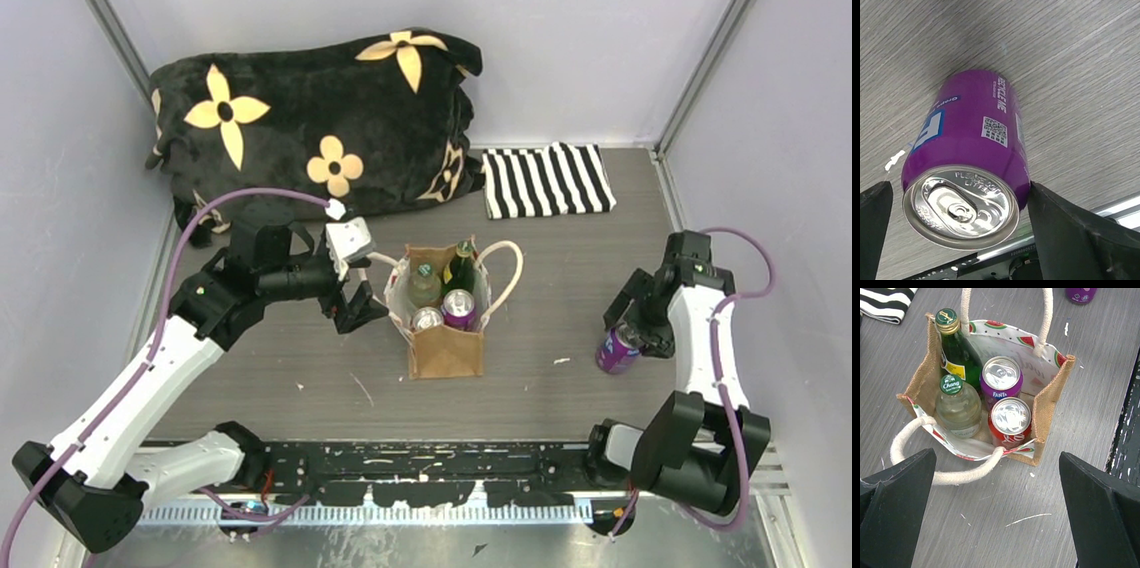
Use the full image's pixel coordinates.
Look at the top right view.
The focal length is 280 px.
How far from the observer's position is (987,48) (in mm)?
199

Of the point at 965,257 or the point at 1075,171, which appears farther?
the point at 965,257

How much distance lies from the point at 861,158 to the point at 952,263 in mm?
177

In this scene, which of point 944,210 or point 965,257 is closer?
point 944,210

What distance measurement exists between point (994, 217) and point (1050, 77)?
0.12 m

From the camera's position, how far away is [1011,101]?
0.18 m

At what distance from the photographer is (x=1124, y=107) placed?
0.23 metres

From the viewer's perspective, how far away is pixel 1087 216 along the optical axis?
0.10 m

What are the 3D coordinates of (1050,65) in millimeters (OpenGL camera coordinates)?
(35, 53, -206)

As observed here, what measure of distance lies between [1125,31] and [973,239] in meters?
0.16

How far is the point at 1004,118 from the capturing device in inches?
5.87

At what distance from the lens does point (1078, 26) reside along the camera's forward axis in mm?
193

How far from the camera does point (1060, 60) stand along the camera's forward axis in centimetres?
20.5

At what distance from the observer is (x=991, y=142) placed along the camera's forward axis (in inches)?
4.85

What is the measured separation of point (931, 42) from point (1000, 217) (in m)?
0.13

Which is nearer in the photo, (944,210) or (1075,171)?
(944,210)

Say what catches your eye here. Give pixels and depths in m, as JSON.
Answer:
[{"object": "can", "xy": [966, 122], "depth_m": 0.132}]

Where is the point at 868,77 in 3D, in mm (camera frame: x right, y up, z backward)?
(-102, 49, -207)
